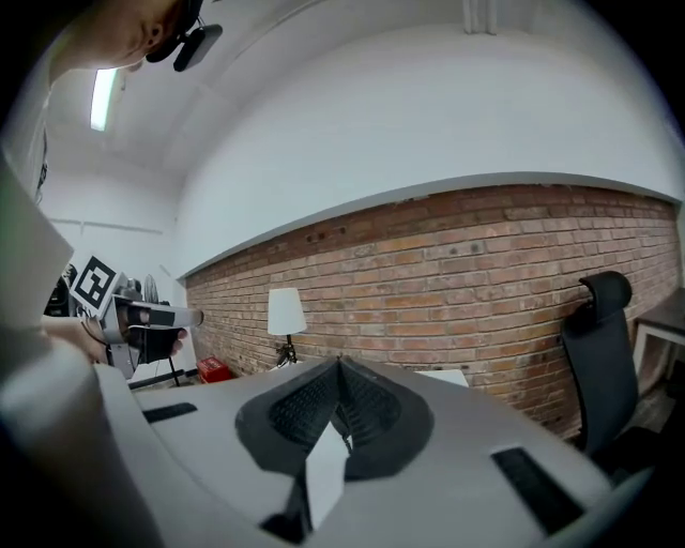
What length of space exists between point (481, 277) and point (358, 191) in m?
0.557

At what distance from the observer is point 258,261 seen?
99.2 centimetres

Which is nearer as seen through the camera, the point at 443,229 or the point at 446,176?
the point at 446,176

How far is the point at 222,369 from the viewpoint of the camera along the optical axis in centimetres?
103.0

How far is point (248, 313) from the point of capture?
1.035 meters

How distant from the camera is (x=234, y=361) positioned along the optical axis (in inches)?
45.24

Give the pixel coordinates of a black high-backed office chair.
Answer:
[602, 343]

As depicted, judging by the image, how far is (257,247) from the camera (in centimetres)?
99.7

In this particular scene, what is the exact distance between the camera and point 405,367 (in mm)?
599

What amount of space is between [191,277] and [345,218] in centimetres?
220.8

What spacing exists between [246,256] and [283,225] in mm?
535

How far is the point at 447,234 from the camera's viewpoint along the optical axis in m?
0.544

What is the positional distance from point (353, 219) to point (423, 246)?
0.324m

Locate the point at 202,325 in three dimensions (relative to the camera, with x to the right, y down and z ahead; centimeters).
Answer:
(-159.0, 56.0, 146.9)

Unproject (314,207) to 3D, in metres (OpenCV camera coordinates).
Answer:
(-0.115, -0.287, 0.628)

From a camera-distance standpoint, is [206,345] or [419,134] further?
[206,345]

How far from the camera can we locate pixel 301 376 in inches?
3.16

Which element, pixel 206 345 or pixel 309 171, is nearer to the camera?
pixel 309 171
